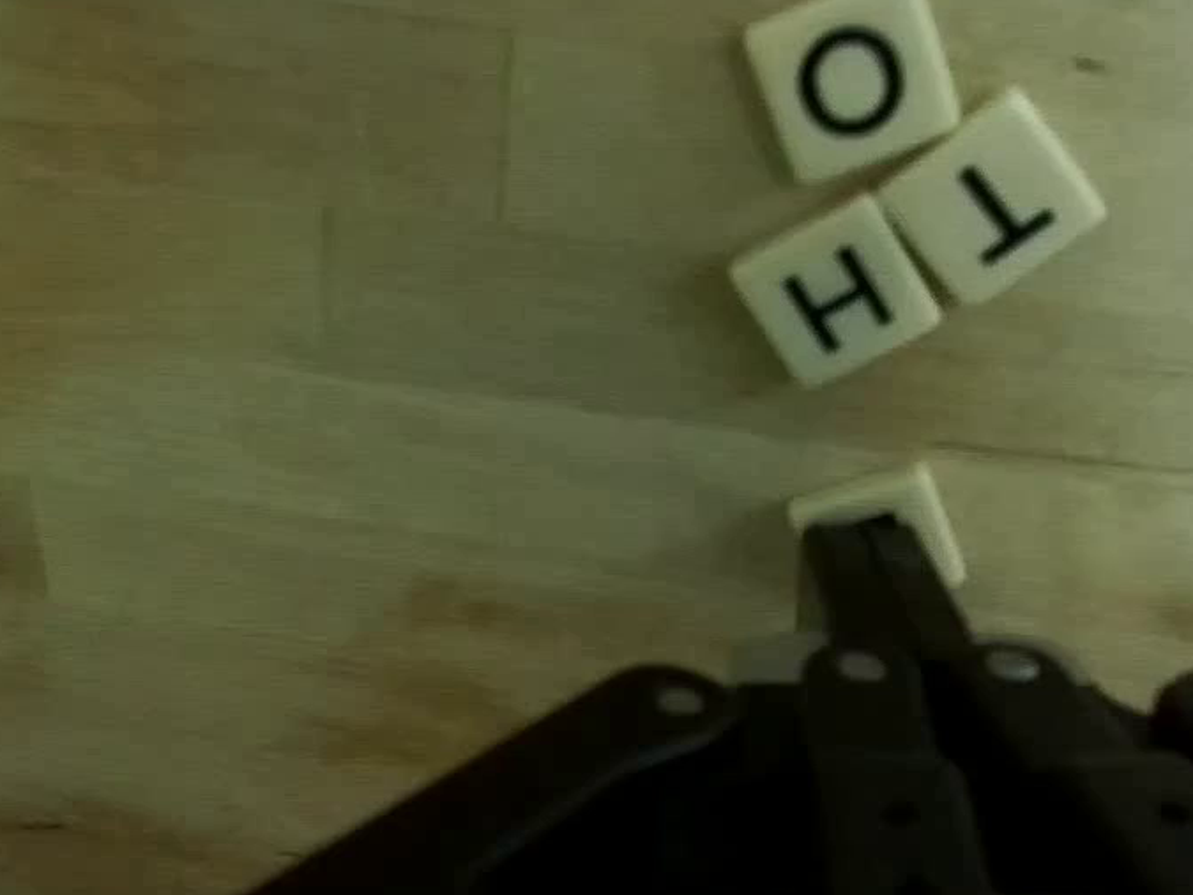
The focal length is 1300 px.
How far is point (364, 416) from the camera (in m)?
0.17
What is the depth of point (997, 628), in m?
0.18
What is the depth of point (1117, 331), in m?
0.15
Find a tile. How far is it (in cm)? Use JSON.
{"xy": [849, 57], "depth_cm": 13.6}
